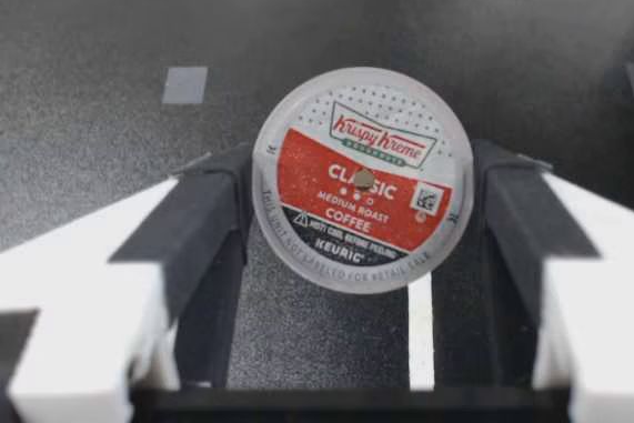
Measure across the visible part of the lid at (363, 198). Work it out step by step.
Actual span ≈ 3.8 cm
Edge pixels: (363, 68), (363, 292)
Span in pixels = 292 − 68 = 224 px
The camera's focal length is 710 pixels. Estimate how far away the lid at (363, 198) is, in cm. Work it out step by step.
Depth = focal length × actual span ÷ span in pixels = 710 × 3.8 ÷ 224 = 12.0 cm
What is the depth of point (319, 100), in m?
0.121
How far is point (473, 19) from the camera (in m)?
0.344
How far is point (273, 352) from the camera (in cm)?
25.9
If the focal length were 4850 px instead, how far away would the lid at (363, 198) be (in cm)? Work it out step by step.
Depth = focal length × actual span ÷ span in pixels = 4850 × 3.8 ÷ 224 = 82.3 cm
